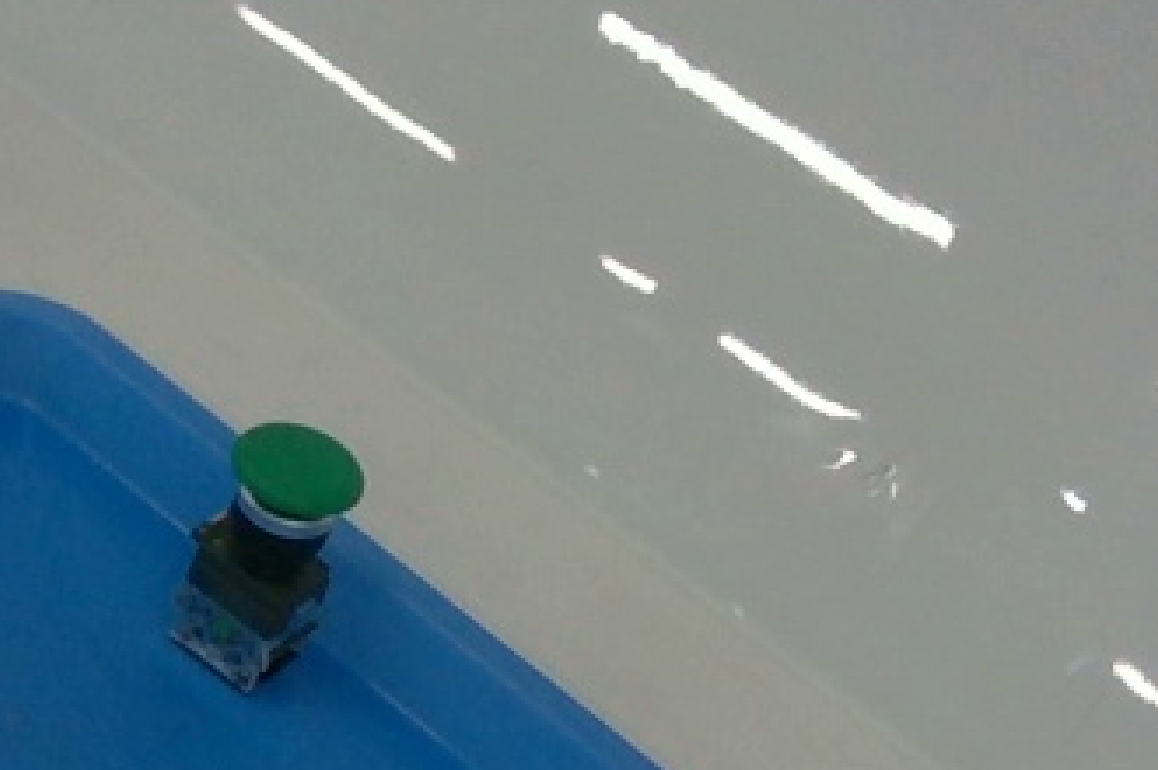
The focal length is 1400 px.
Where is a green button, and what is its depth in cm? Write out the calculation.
Pixel: (299, 474)
Edge pixels: (236, 472), (362, 472)
Apparent size = 362 - 236 = 126 px
Actual size: about 3.5 cm
Depth = focal length * actual size / apparent size = 1400 * 3.5 / 126 = 38.9 cm
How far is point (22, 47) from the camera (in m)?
0.664
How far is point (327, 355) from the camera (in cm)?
59.4
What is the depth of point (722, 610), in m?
0.570
